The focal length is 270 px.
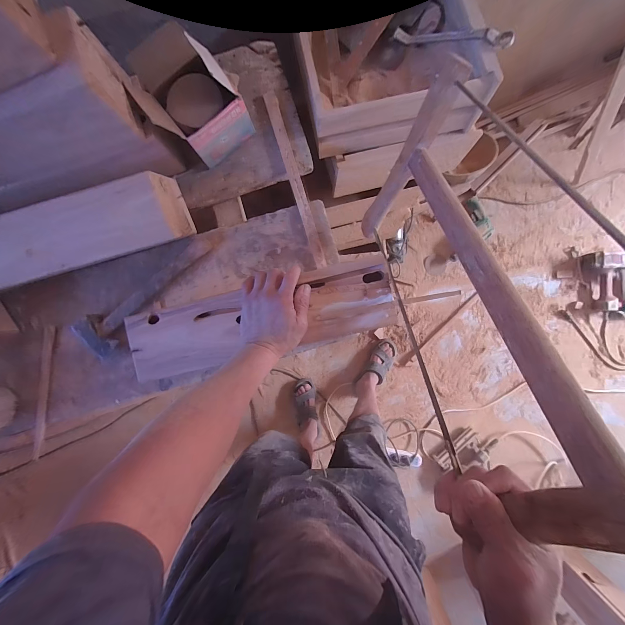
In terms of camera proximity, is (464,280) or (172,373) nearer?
(172,373)

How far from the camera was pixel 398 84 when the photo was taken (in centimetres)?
61.9

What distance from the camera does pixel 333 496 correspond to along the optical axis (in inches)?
17.92

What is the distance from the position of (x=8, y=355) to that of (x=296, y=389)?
0.895 m

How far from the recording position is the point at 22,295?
656 mm

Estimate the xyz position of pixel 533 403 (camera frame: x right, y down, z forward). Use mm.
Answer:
(1000, 410, 1233)

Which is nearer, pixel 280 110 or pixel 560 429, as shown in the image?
pixel 560 429

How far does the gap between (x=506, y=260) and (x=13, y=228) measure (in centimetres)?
160.4

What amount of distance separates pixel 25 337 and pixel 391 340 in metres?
1.203

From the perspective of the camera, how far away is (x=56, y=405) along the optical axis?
0.627m

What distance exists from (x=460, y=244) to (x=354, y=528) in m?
0.404

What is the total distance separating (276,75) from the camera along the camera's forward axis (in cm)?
58.6

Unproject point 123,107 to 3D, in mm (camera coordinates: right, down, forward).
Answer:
(-294, -319, 424)

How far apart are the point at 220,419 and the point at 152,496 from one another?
8.7 centimetres

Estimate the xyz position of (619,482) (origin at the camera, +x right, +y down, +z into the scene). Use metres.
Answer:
(0.187, 0.104, 0.166)

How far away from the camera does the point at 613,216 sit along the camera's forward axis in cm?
120.4

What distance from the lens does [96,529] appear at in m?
0.175

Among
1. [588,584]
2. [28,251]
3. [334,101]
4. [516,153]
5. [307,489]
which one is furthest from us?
[516,153]

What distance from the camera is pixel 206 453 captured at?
26.2 centimetres

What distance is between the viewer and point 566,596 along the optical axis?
0.917m

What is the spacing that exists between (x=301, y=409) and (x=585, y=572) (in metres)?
1.087

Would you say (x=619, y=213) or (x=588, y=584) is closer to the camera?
(x=588, y=584)

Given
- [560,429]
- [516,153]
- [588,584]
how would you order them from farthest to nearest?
1. [516,153]
2. [588,584]
3. [560,429]
